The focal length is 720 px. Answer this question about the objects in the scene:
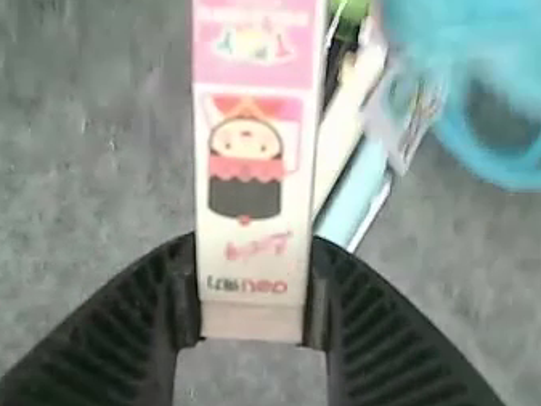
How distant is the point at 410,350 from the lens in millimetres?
103

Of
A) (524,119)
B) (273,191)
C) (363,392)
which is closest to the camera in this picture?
(363,392)

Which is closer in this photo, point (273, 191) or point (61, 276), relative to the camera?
point (273, 191)

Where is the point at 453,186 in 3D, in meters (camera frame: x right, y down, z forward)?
(0.059, -0.005, 0.232)

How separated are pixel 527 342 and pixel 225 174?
6.87 inches

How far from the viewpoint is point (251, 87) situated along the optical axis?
10.8cm

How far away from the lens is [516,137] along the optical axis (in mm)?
224

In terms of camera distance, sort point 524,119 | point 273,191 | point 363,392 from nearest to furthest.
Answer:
point 363,392 → point 273,191 → point 524,119

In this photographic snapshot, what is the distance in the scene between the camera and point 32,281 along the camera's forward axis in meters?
0.256

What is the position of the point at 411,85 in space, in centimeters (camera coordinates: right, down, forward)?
(4.4, -3.6, 21.9)

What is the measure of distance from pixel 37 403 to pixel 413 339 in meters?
0.051

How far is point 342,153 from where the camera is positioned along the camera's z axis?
0.222m

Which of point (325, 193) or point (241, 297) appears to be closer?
point (241, 297)

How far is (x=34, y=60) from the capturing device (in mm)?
225

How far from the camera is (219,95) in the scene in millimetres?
109

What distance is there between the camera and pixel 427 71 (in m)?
0.217

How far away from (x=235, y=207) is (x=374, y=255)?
131 millimetres

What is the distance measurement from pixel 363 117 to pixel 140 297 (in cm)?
12.6

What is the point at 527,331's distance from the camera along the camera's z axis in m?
0.250

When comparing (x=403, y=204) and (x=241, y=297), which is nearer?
(x=241, y=297)

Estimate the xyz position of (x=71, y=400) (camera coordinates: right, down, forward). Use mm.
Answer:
(-24, 24, 92)

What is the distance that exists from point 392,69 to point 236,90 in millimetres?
119

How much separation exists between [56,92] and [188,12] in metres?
0.050
